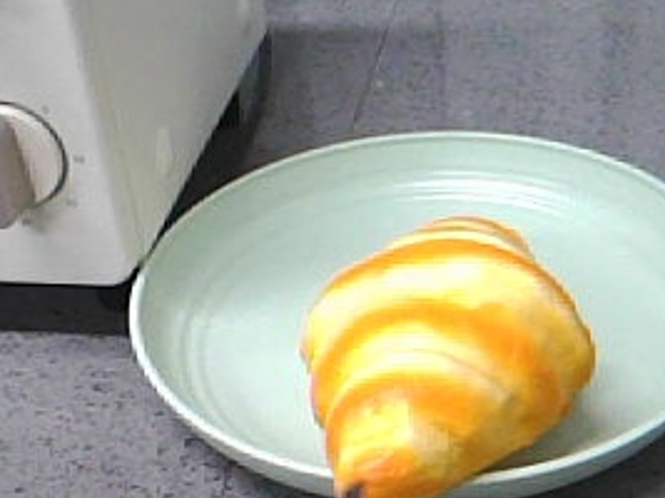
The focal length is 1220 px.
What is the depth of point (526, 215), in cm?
45.6
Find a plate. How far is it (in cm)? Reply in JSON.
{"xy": [227, 285], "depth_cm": 43.5}
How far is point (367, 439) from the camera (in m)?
0.303
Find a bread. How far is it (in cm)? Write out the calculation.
Position in the image: (449, 352)
Edge pixels: (318, 424), (562, 284)
Size in pixels = sqrt((562 - 318)^2 + (424 - 284)^2) = 281 px
Real size ≈ 7.8 cm
Depth = focal length * real size / size in pixels = 1220 * 7.8 / 281 = 33.9 cm
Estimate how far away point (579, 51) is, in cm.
58.8
